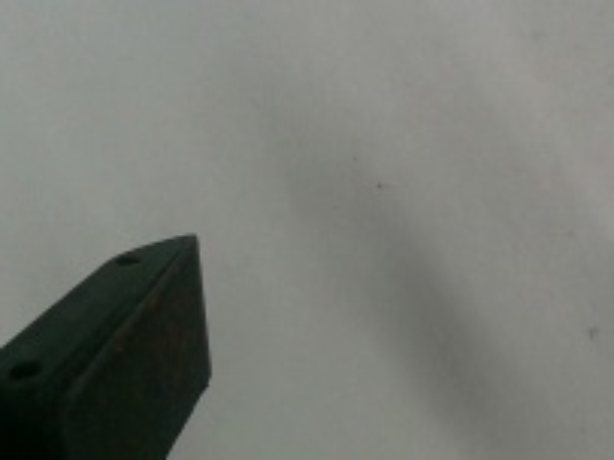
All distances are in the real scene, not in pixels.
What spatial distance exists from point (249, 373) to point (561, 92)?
9.9cm

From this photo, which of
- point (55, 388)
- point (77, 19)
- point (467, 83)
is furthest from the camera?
point (77, 19)

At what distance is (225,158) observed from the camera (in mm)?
161

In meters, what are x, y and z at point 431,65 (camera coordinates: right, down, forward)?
(0.029, -0.038, 0.148)

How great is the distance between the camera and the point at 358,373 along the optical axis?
157mm

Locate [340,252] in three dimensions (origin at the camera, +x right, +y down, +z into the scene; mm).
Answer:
(8, 5, 156)

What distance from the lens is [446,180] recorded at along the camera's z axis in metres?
0.149

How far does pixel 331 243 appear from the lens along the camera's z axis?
156mm

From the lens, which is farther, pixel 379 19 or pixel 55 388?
pixel 379 19

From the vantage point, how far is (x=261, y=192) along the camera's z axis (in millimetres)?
160

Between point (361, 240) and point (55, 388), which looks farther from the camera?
point (361, 240)

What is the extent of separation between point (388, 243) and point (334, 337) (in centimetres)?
2.6

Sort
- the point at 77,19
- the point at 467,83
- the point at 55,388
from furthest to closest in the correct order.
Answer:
the point at 77,19 > the point at 467,83 > the point at 55,388

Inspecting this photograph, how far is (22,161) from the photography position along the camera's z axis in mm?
173

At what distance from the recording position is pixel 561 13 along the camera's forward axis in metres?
0.140

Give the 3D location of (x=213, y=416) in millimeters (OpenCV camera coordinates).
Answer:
(-22, 45, 166)

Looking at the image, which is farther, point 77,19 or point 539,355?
point 77,19

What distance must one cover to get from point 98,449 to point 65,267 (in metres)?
0.109

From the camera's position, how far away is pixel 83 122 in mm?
169

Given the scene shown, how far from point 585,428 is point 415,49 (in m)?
0.096

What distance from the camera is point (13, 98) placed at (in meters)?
0.173

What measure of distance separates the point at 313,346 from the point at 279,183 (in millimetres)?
40

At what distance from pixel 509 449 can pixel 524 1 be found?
103 mm
